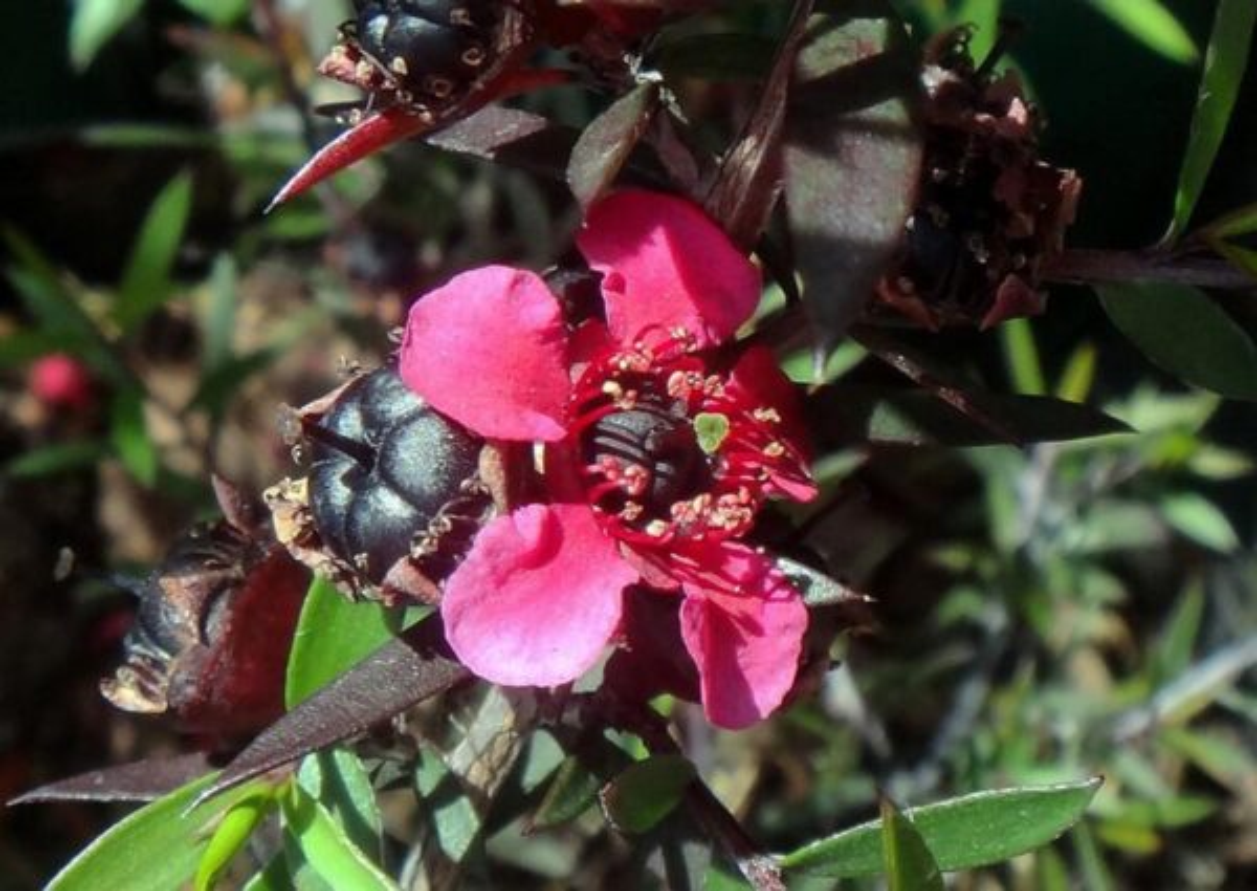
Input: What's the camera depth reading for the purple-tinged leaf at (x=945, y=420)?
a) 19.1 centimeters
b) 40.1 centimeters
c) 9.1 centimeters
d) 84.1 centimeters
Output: c
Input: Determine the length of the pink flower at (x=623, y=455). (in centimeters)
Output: 1.7 centimeters
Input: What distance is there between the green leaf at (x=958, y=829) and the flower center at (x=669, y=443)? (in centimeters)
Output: 1.7 centimeters
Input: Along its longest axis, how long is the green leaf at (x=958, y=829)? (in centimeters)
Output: 1.1 centimeters
